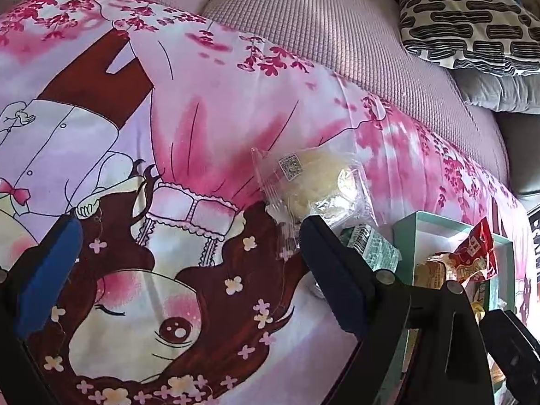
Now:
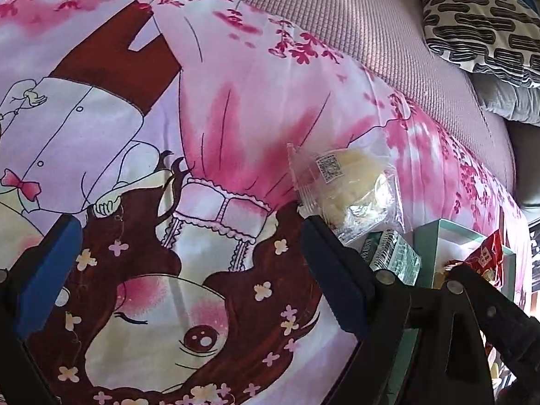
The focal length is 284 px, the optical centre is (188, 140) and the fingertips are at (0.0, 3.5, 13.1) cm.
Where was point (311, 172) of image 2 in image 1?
[275, 173]
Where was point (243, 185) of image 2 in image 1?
[210, 187]
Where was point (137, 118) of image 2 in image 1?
[113, 132]
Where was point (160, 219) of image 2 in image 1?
[134, 220]
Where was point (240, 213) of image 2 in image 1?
[208, 213]
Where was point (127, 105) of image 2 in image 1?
[104, 121]
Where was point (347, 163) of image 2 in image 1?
[308, 161]
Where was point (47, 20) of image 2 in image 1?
[35, 48]
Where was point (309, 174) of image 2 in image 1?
[274, 175]
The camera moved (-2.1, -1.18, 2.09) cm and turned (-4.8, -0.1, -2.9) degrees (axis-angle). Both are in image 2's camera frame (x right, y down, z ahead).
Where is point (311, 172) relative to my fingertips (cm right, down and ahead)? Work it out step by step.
Same point in image 1: (275, 173)
Lens distortion: too large to triangulate
Depth ≈ 17.9 cm
Right of the camera ≈ 8.3 cm
Down from the camera ≈ 2.1 cm
Offset = (right, down, depth) - fingertips = (8.3, 2.1, 17.9) - (0.0, 3.5, 13.1) = (8.3, -1.4, 4.8) cm
Is that point where the fingertips would close? no
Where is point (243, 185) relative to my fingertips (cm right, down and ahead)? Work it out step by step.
Same point in image 1: (210, 187)
Lens distortion: small
Corrected for the turn = (210, 187) rotated by (4.8, 0.1, 2.9) degrees = (208, 164)
Disparity in x = 208 - 243 = -35 px
Pixels from centre = 208 - 188 = 20 px
Depth = (focal length · move right - pixels from centre · move ahead) / disparity = (284 · (-2.1) - 20 · 2.09) / (-35) = (-596.4 - 41.8) / (-35) = -638.2 / (-35) = 18.2 cm
Right of the camera = (x - centre x) · depth / focal length = (243 - 188) · 18.2 / 284 = 3.5 cm
Down from the camera = (y - centre y) · depth / focal length = (185 - 140) · 18.2 / 284 = 2.9 cm
Offset = (right, down, depth) - fingertips = (3.5, 2.9, 18.2) - (0.0, 3.5, 13.1) = (3.5, -0.6, 5.1) cm
Is that point where the fingertips would close? no
